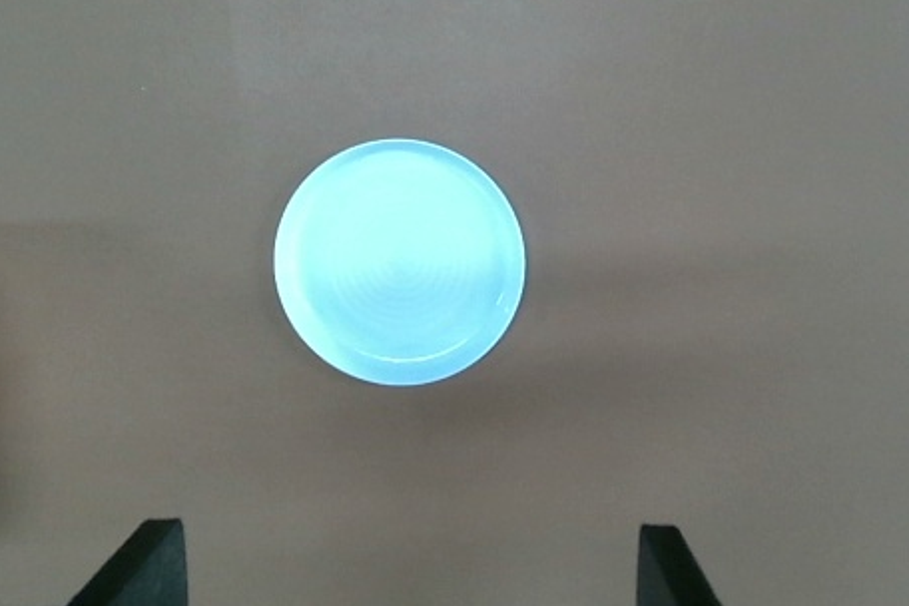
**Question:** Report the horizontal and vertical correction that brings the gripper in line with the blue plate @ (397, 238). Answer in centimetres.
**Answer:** Approximately 4.0 cm to the left and 3.0 cm up.

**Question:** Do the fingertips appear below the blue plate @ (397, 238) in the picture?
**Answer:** Yes.

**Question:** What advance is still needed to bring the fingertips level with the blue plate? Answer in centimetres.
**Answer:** About 41.9 cm.

